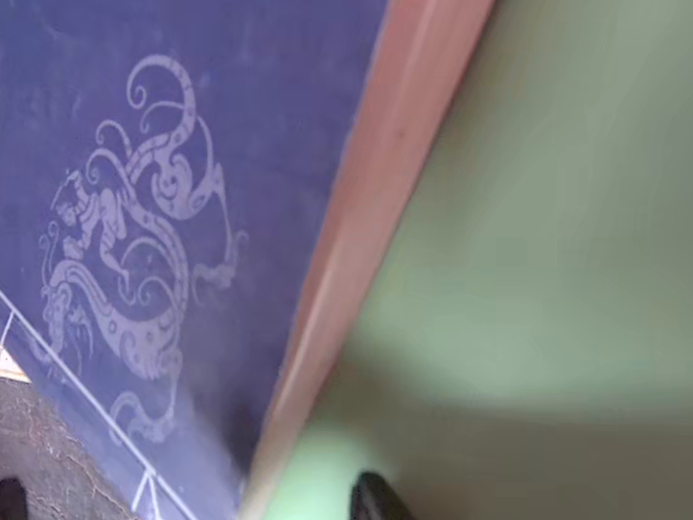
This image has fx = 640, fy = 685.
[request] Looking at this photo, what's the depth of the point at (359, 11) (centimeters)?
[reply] 9 cm
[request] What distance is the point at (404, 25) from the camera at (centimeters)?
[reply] 9 cm
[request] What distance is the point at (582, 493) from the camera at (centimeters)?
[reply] 10 cm
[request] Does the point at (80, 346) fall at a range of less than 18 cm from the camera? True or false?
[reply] True
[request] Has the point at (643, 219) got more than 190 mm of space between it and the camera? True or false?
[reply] False
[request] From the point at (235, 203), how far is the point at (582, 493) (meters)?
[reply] 0.06 m
